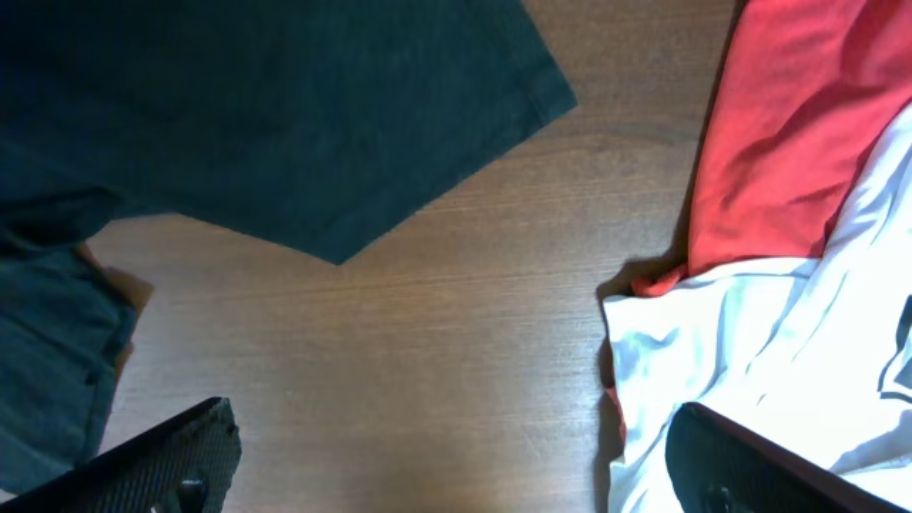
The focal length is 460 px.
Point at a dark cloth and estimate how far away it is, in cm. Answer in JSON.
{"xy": [282, 118], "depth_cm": 27.7}
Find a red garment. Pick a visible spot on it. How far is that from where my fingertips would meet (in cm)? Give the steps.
Where the fingertips would meet: at (451, 424), depth ≈ 9.5 cm
Red garment: at (815, 87), depth ≈ 25.6 cm
Forward = object depth − fingertip depth = 25.6 − 9.5 = 16.1 cm
Right of the fingertips ≈ 20.4 cm
Down from the fingertips ≈ -12.8 cm
Straight-line distance = √(forward² + right² + down²) = √(16.1² + 20.4² + (-12.8)²) = 29.0 cm
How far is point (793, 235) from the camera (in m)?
0.271
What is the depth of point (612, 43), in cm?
26.4
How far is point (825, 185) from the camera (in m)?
0.267
